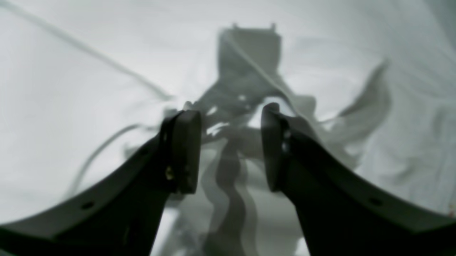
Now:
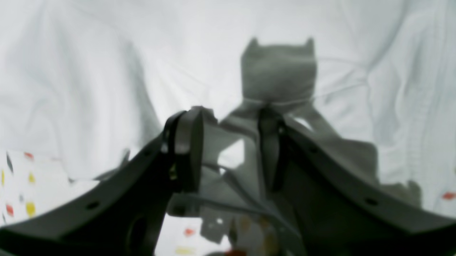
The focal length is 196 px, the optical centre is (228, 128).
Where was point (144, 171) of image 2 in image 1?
on the gripper
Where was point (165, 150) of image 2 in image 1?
on the gripper
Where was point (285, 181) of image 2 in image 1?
on the gripper
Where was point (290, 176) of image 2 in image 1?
on the gripper
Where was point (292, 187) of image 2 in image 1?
on the gripper
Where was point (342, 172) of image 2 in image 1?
on the gripper
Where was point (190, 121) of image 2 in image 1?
on the gripper
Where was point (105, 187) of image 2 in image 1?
on the gripper
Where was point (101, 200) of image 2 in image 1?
on the gripper
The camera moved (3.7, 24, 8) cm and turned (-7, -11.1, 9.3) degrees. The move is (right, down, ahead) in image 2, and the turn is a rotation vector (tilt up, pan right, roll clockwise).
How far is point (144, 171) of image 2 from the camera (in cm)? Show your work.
In image 1: it moves with the camera, so can't triangulate
Depth by eye ≈ 7.0 cm
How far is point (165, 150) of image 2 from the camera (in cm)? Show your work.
In image 1: it moves with the camera, so can't triangulate
Depth by eye ≈ 8.4 cm
